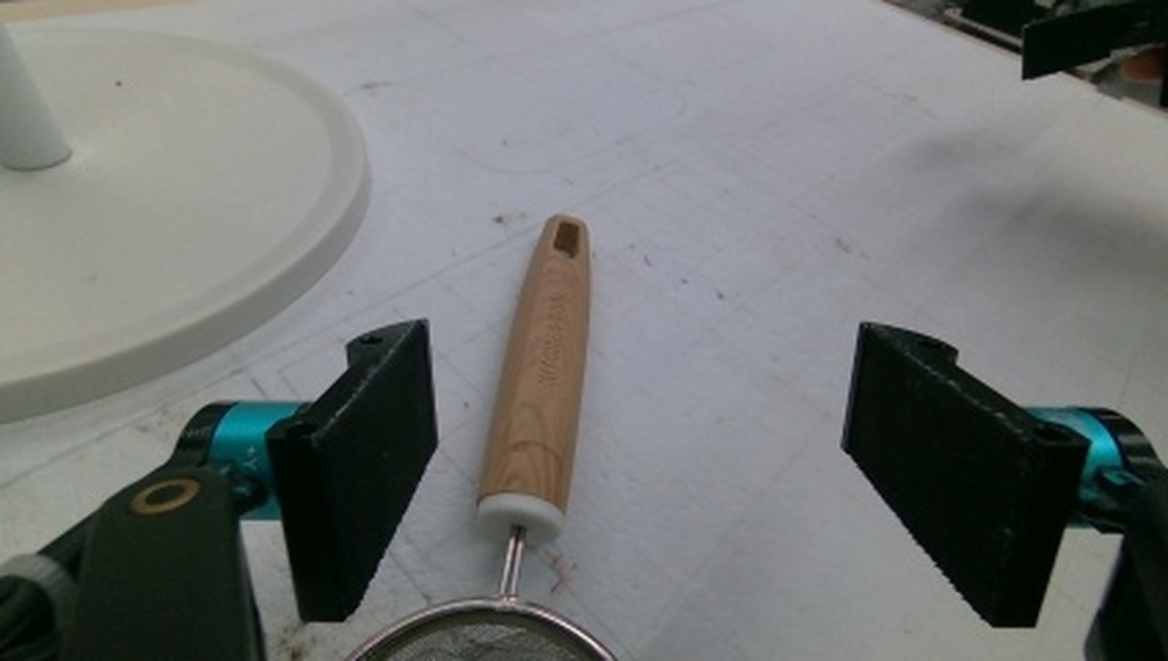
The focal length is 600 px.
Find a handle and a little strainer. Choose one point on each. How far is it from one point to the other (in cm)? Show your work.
Handle: at (524, 483), depth ≈ 13.7 cm
Little strainer: at (483, 626), depth ≈ 12.6 cm
Gap across the image ≈ 2.9 cm
Depth gap = 13.7 - 12.6 = 1.1 cm
Distance = sqrt(gap across the image^2 + depth gap^2) = sqrt(2.9^2 + 1.1^2) = 3.1 cm
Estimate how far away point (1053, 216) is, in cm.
30.9
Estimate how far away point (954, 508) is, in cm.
7.7
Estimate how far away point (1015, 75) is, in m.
0.459
